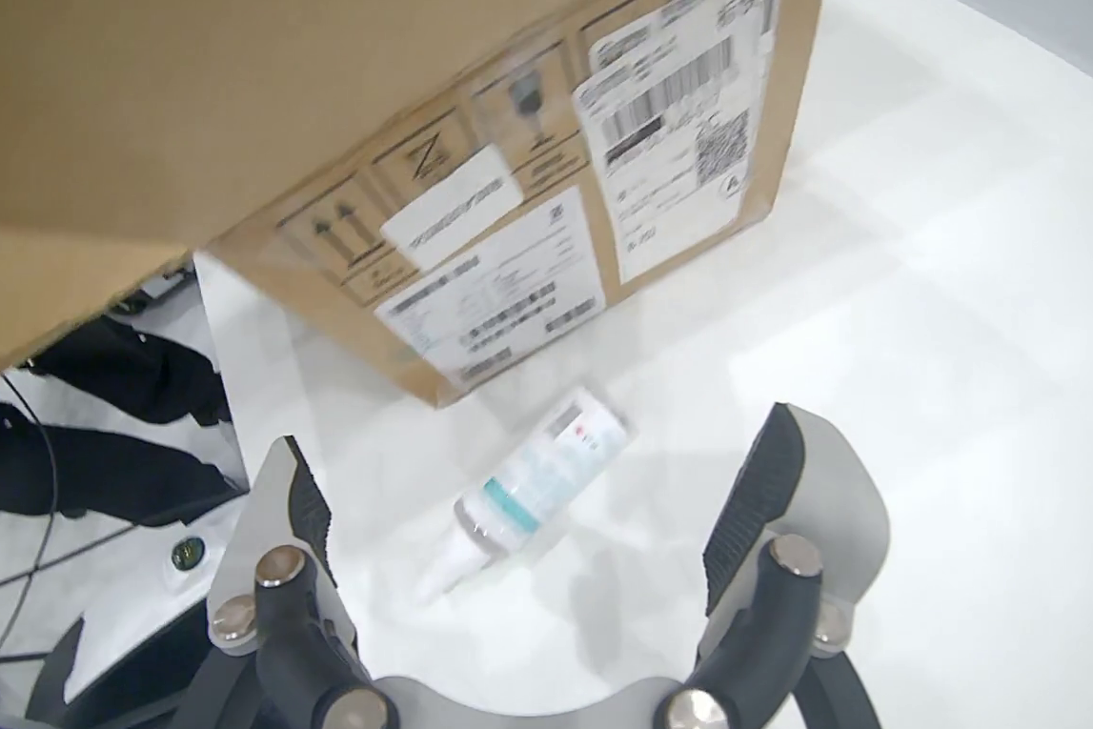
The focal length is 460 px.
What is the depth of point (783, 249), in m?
0.25
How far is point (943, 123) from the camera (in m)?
0.25
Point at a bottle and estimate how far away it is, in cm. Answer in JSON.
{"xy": [538, 474], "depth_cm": 22.7}
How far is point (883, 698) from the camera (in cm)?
18.0
